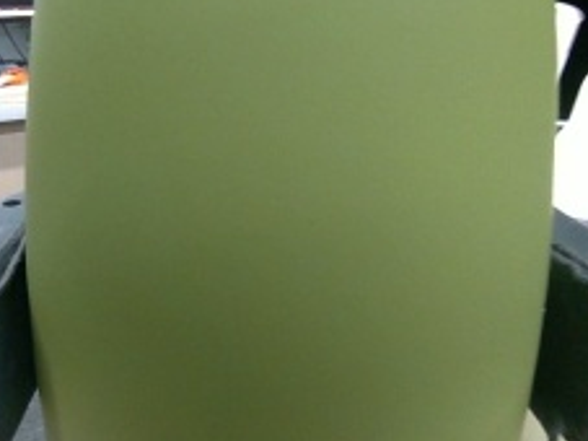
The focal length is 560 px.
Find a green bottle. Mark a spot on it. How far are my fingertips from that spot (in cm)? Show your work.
Where the fingertips would meet: at (265, 213), depth ≈ 11.4 cm
Green bottle: at (291, 115), depth ≈ 5.4 cm
Forward = object depth − fingertip depth = 5.4 − 11.4 = -6.0 cm
Right of the fingertips ≈ -0.2 cm
Down from the fingertips ≈ -1.3 cm
Straight-line distance = √(forward² + right² + down²) = √((-6.0)² + (-0.2)² + (-1.3)²) = 6.1 cm
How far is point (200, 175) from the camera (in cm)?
5.6
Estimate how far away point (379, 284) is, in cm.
5.8
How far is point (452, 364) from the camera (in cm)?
6.2
